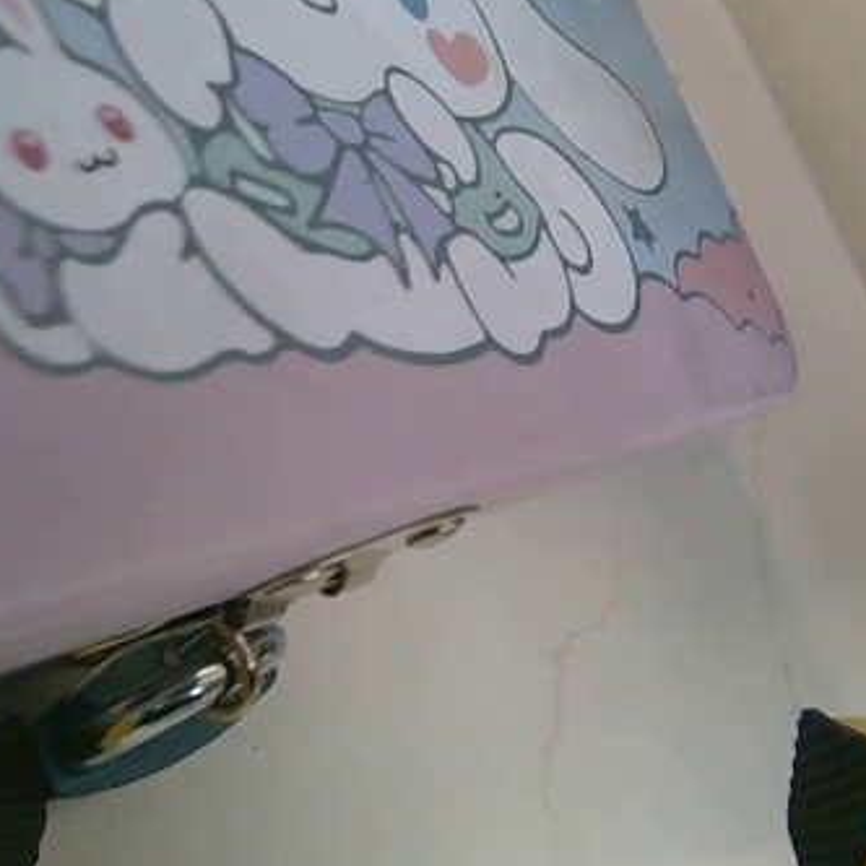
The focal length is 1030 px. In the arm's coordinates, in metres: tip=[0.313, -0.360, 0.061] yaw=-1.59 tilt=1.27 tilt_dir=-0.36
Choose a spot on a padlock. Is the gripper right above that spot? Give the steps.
Padlock: at (167, 687)
Going straight down, the gripper lands at: (127, 859)
Gap right in the image ~ -0.015 m, ignoring height (the point only appears right of the landing spot because of the viewpoint)
Gap up in the image ~ 0.009 m
Image right, in the arm's axes = (cos(yaw), sin(yaw)) = (cos(-1.59), sin(-1.59)) = (-0.019, -1.000)
Image up, in the arm's axes = (-sin(yaw), cos(yaw)) = (1.000, -0.019)
Move = gap right * image right + gap up * image up = -0.015 * (-0.019, -1.000) + 0.009 * (1.000, -0.019) = (0.009, 0.015) m
New position = tip + move = (0.313, -0.360) + (0.009, 0.015) = (0.322, -0.345) m
Distance to move = sqrt(0.009**2 + 0.015**2) = 0.017 m
Lined up (within 0.02 m)? 0.017 < 0.02, so yes
